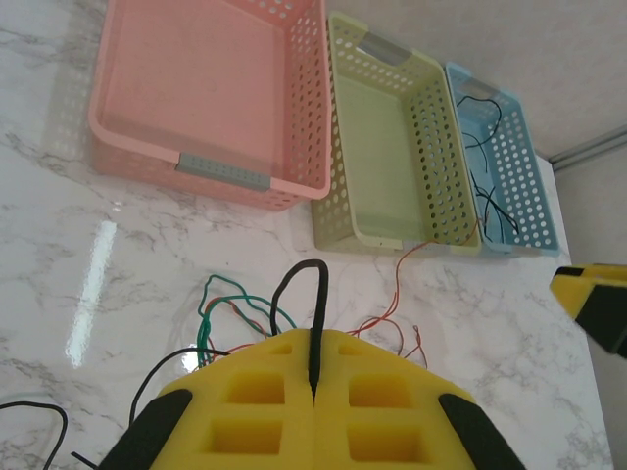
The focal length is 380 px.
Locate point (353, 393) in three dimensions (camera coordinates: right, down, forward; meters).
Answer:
(0.008, 0.029, 0.070)

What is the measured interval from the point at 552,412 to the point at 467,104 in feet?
1.737

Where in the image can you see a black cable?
[482,191]

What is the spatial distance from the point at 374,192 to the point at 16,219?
15.44 inches

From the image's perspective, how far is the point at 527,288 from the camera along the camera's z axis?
67.2 centimetres

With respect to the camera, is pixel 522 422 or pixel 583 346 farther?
pixel 583 346

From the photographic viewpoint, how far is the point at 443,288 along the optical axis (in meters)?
0.547

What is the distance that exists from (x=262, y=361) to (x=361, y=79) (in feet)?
1.826

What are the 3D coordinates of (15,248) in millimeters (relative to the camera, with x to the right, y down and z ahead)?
(-228, 11, 290)

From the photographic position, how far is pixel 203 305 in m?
0.356

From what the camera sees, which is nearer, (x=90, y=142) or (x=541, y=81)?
(x=90, y=142)

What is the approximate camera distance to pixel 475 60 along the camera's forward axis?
2.154 feet

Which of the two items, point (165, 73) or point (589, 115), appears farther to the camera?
point (589, 115)

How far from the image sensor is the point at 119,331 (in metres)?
0.312

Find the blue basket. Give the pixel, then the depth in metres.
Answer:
(533, 202), 0.639 metres

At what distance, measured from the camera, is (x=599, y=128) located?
0.814 m

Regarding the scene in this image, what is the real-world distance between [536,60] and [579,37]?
0.208 ft

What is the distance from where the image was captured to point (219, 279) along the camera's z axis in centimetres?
37.2

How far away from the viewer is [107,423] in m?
0.290
